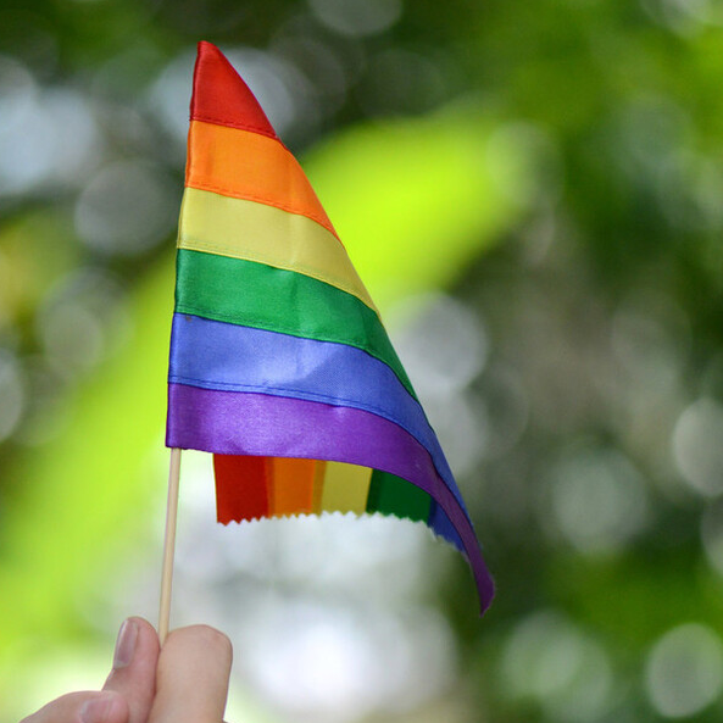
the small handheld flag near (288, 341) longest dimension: 0.219 m
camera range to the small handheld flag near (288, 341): 0.607 m
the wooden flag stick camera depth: 0.579 m
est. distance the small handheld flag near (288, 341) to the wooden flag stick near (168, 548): 0.086 m
